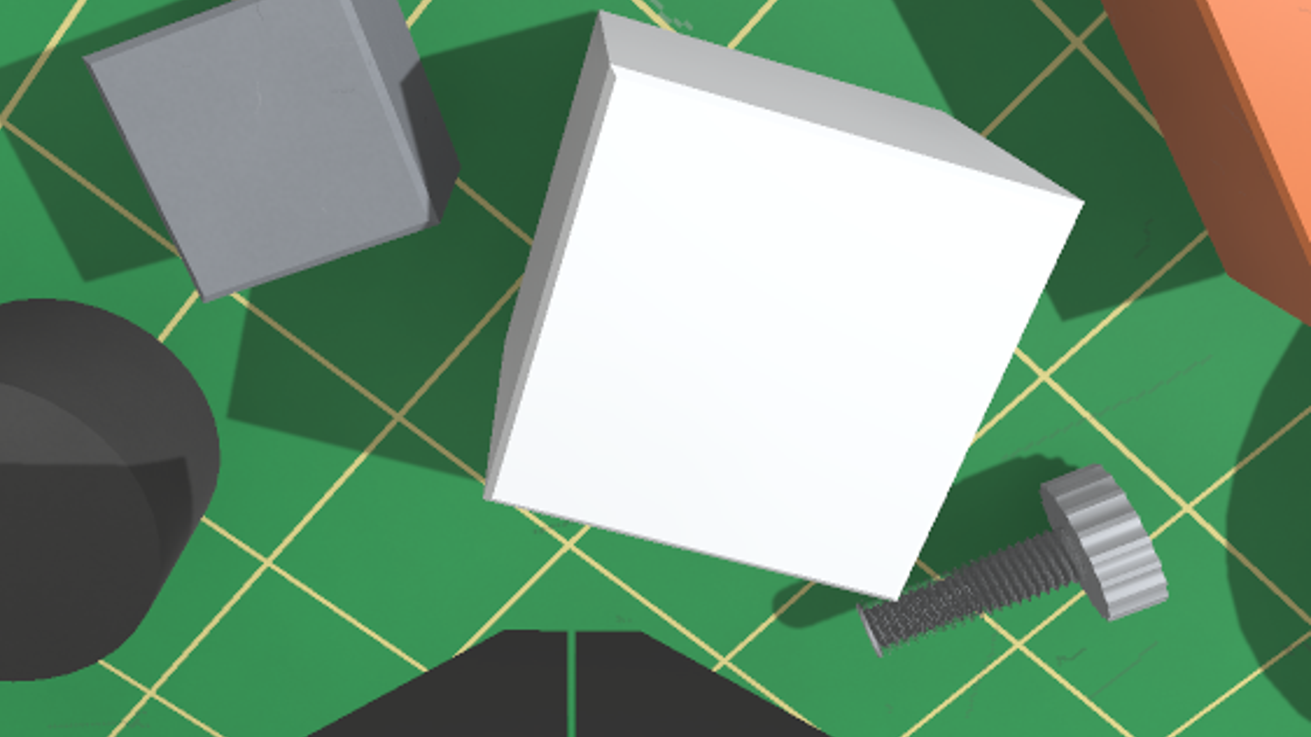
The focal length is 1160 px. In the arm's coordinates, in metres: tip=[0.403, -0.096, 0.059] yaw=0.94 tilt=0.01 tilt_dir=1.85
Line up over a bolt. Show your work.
Bolt: at (1074, 551)
Going straight down, the gripper lands at: (571, 509)
Offset right in the image ≈ 0.081 m
Offset up in the image ≈ -0.030 m
Image right, in the arm's axes = (cos(yaw), sin(yaw)) = (cos(0.94), sin(0.94)) = (0.590, 0.808)
Image up, in the arm's axes = (-sin(yaw), cos(yaw)) = (-0.808, 0.590)
Move = offset right · image right + offset up · image up = 0.081 · (0.590, 0.808) + (-0.030) · (-0.808, 0.590) = (0.072, 0.048) m
Target = tip + move = (0.403, -0.096) + (0.072, 0.048) = (0.475, -0.048) m
Length of the move = √(0.072² + 0.048²) = 0.087 m
Lined up already (within 0.02 m)? 0.087 ≥ 0.02, so no
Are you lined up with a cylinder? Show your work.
Cylinder: at (17, 490)
Going straight down, the gripper lands at: (571, 509)
Offset right in the image ≈ -0.079 m
Offset up in the image ≈ -0.009 m
Image right, in the arm's axes = (cos(yaw), sin(yaw)) = (cos(0.94), sin(0.94)) = (0.590, 0.808)
Image up, in the arm's axes = (-sin(yaw), cos(yaw)) = (-0.808, 0.590)
Move = offset right · image right + offset up · image up = -0.079 · (0.590, 0.808) + (-0.009) · (-0.808, 0.590) = (-0.039, -0.069) m
Target = tip + move = (0.403, -0.096) + (-0.039, -0.069) = (0.364, -0.165) m
Length of the move = √((-0.039)² + (-0.069)²) = 0.079 m
Lined up (within 0.02 m)? 0.079 ≥ 0.02, so no
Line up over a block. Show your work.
Block: at (283, 127)
Going straight down, the gripper lands at: (571, 509)
Offset right in the image ≈ -0.035 m
Offset up in the image ≈ 0.043 m
Image right, in the arm's axes = (cos(yaw), sin(yaw)) = (cos(0.94), sin(0.94)) = (0.590, 0.808)
Image up, in the arm's axes = (-sin(yaw), cos(yaw)) = (-0.808, 0.590)
Move = offset right · image right + offset up · image up = -0.035 · (0.590, 0.808) + 0.043 · (-0.808, 0.590) = (-0.055, -0.003) m
Target = tip + move = (0.403, -0.096) + (-0.055, -0.003) = (0.348, -0.099) m
Length of the move = √((-0.055)² + (-0.003)²) = 0.055 m
Lined up already (within 0.02 m)? 0.055 ≥ 0.02, so no
